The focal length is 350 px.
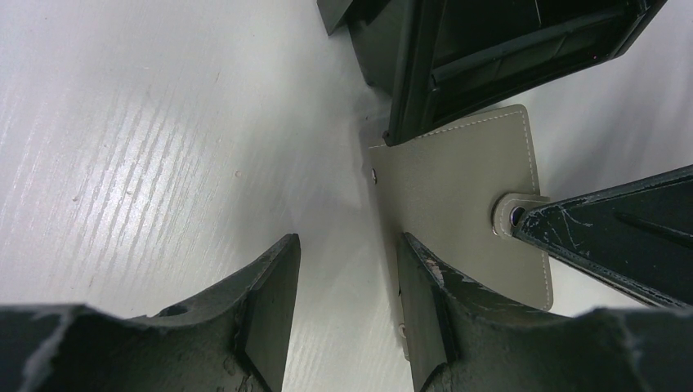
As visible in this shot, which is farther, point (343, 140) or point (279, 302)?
point (343, 140)

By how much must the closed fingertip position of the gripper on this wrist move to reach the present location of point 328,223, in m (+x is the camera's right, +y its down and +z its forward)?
(-0.008, -0.007, 0.005)

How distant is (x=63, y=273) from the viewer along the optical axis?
0.127 meters

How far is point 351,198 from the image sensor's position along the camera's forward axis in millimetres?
156

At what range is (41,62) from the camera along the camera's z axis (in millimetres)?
120

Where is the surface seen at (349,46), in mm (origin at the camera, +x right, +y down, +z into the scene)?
(-1, -64, 150)

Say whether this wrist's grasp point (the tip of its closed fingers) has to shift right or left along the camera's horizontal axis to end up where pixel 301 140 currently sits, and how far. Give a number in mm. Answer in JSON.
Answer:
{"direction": "left", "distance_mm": 19}

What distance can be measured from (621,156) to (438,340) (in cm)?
19.1

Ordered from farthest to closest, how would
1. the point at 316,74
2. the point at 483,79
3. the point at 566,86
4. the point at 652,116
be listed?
the point at 652,116, the point at 566,86, the point at 316,74, the point at 483,79

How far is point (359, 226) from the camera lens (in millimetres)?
159

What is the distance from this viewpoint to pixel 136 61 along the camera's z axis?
0.420 feet

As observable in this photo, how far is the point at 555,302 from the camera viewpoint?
0.645ft

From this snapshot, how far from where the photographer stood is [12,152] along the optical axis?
12.0cm

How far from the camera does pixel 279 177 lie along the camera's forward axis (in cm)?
14.7

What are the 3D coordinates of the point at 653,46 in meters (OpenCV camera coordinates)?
(0.173, -0.087, 0.201)

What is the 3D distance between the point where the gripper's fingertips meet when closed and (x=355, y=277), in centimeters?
2.1

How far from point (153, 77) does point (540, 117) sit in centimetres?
18.0

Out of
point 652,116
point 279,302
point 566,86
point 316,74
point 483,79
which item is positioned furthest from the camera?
point 652,116

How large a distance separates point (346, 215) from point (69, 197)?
0.342ft

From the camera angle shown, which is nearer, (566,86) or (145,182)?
(145,182)

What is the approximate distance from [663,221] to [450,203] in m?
0.075

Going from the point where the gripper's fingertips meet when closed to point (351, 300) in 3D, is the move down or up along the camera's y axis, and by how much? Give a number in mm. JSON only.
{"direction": "down", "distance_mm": 28}

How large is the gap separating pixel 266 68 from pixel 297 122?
2.4cm

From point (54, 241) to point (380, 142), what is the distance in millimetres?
130

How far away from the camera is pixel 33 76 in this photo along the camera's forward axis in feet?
0.392

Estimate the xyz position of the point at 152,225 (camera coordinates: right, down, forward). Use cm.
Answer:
(-7.6, 1.1, 13.4)

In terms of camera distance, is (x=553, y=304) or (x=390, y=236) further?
(x=553, y=304)
